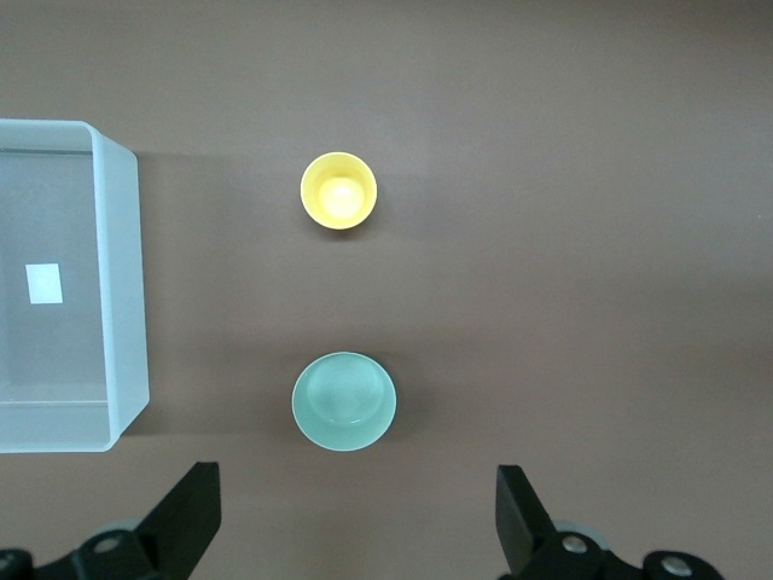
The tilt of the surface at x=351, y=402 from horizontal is 2 degrees.
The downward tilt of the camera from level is 82 degrees.
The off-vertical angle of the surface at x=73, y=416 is 4 degrees.
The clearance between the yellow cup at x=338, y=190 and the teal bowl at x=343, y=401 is 15.1 cm.
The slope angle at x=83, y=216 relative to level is 0 degrees.
